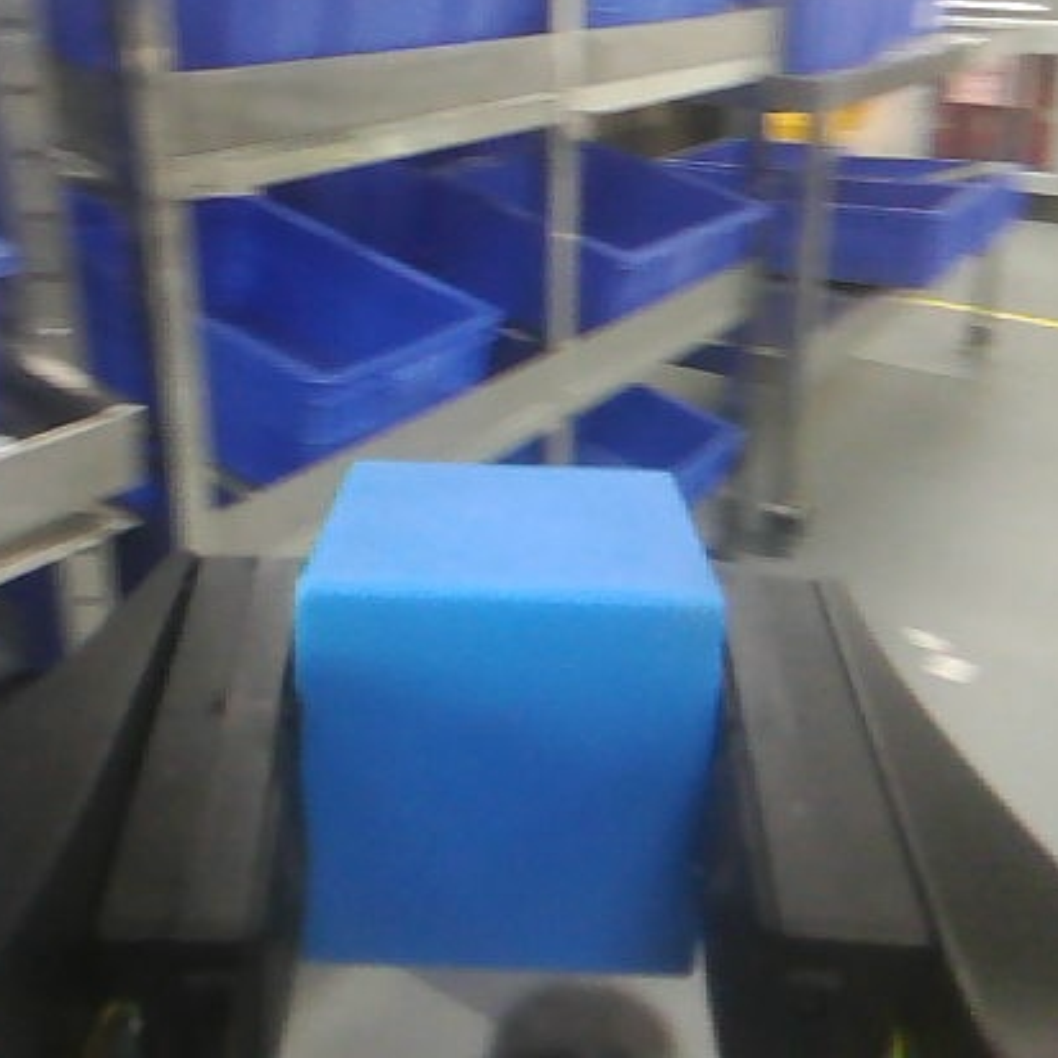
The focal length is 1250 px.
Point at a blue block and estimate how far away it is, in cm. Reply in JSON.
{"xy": [514, 715], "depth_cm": 9.9}
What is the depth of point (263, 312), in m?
1.525
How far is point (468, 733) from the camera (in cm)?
9.9
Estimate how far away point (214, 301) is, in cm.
153.5
